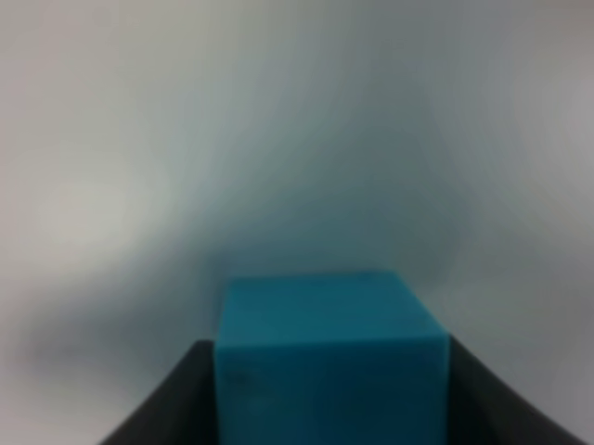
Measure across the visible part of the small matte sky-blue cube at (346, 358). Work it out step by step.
True size ≈ 4.4 cm
Opposite edges: (215, 358), (447, 358)
Size in pixels = 447 − 215 = 232 px
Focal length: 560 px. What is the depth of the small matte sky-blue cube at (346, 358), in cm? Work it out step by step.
Distance = focal length × true size ÷ size in pixels = 560 × 4.4 ÷ 232 = 10.6 cm
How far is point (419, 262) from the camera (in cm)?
13.8
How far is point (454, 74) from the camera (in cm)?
13.1
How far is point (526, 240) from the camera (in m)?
0.140
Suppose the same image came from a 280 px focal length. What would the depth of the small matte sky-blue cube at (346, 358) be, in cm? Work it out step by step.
Distance = focal length × true size ÷ size in pixels = 280 × 4.4 ÷ 232 = 5.3 cm
